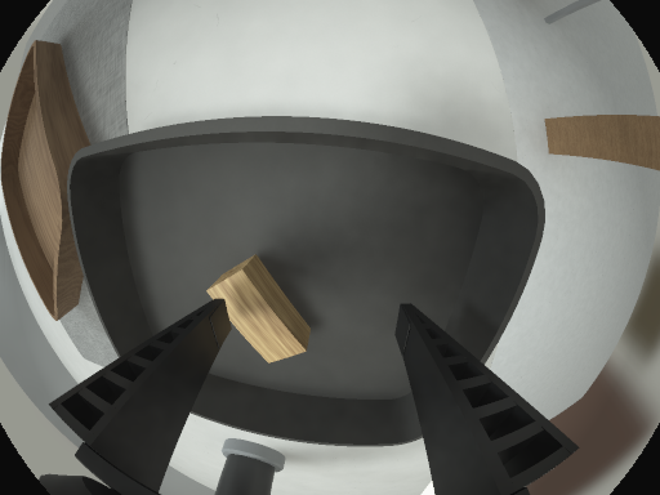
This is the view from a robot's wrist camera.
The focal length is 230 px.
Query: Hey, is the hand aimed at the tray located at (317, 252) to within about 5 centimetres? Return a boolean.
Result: True
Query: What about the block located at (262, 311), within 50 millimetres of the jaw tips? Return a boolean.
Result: True
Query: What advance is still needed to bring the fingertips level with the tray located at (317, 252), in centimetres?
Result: Around 2.5 centimetres.
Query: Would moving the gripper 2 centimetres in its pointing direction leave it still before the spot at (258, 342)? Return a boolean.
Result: False
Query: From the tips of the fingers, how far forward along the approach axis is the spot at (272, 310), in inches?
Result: Around 0.3 inches.
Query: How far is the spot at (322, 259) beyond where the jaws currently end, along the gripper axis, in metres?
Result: Around 0.026 metres.
